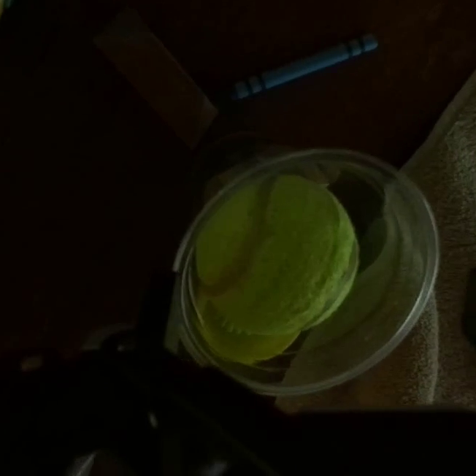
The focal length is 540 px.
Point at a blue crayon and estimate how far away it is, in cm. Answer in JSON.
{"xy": [304, 68], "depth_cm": 26.1}
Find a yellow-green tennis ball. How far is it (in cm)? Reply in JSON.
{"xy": [275, 250], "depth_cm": 18.4}
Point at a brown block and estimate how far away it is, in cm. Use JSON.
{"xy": [158, 77], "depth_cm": 23.4}
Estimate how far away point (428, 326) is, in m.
0.31
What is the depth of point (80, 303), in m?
0.29
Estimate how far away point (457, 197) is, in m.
0.30
